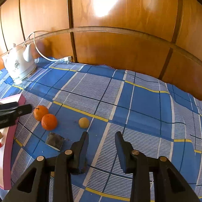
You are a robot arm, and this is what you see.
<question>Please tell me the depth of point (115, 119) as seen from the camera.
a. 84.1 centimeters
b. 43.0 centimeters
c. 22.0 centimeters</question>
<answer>c</answer>
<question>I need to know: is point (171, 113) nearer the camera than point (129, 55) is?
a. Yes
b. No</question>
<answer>a</answer>
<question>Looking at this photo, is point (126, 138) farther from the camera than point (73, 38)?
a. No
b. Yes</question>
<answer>a</answer>
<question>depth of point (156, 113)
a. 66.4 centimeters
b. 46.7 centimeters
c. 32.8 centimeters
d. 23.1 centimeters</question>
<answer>d</answer>
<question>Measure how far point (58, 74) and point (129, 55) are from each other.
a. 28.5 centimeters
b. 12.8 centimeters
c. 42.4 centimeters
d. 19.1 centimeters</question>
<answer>a</answer>
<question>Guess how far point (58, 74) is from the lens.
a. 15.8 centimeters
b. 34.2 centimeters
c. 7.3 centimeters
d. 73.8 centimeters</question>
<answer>b</answer>
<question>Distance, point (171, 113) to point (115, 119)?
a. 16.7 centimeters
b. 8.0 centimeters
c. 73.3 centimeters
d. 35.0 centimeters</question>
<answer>a</answer>
